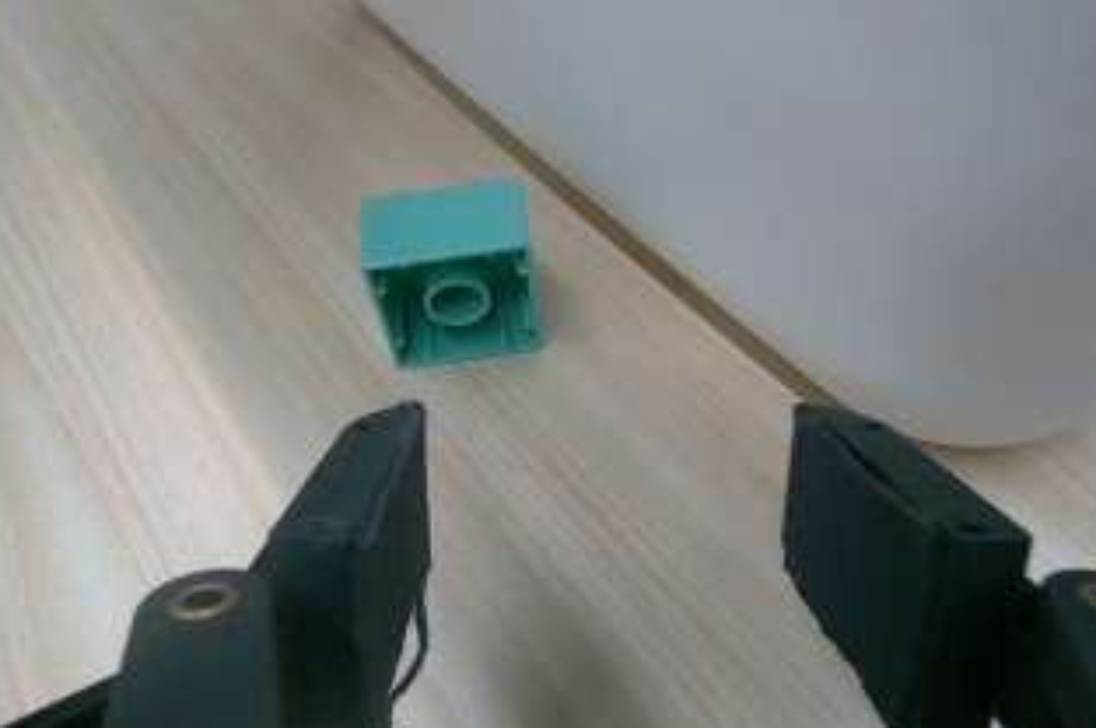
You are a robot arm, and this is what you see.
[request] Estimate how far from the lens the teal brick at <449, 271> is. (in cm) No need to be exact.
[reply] 15 centimetres
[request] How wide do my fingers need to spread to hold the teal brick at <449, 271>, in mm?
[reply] 31 millimetres
